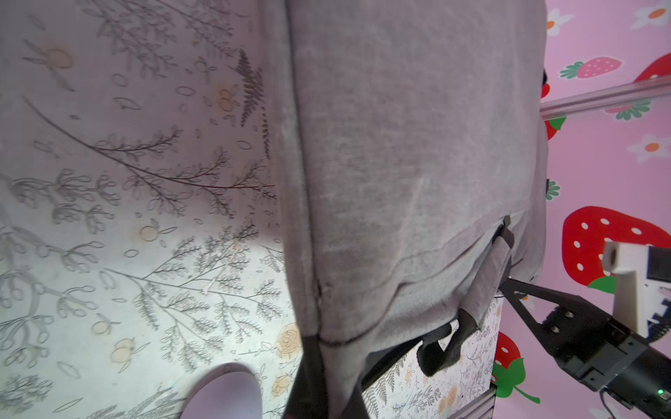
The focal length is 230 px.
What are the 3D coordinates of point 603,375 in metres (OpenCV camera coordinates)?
(0.264, 0.149, 0.226)

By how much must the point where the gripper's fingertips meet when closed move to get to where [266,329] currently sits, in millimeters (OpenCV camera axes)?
(-54, 41, 99)

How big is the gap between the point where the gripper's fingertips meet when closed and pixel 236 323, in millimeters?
115

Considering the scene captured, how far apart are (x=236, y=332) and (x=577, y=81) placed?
0.87 metres

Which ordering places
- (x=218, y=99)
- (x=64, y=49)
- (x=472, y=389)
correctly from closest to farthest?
1. (x=64, y=49)
2. (x=218, y=99)
3. (x=472, y=389)

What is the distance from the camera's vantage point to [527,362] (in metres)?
0.60

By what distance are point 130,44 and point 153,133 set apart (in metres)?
0.05

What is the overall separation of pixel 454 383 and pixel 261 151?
0.53 meters

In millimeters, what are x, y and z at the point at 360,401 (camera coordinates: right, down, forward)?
(8, 48, 64)

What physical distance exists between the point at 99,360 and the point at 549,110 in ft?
3.18

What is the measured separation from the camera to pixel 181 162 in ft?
0.50

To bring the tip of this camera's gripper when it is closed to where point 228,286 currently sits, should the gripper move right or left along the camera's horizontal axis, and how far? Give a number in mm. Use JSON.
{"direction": "left", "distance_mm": 77}

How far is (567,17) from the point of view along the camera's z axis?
1.434ft

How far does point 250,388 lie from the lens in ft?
0.61

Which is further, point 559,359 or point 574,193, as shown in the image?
point 574,193

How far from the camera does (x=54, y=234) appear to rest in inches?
4.70

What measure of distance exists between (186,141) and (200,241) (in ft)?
0.21

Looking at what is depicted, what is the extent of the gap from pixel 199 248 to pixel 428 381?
1.328 feet

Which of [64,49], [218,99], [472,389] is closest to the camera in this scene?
[64,49]

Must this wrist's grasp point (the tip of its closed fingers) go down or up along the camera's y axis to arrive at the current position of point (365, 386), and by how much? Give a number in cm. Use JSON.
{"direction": "down", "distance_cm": 4.2}

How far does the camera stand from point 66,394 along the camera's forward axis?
0.13m

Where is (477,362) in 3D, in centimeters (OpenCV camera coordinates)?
(32.5, 31.5, 51.8)

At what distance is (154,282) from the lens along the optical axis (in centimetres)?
14.7

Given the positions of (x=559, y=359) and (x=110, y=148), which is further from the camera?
(x=559, y=359)

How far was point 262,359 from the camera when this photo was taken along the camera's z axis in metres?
0.19

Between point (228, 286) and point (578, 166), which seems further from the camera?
point (578, 166)

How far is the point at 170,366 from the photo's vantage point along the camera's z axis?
6.10 inches
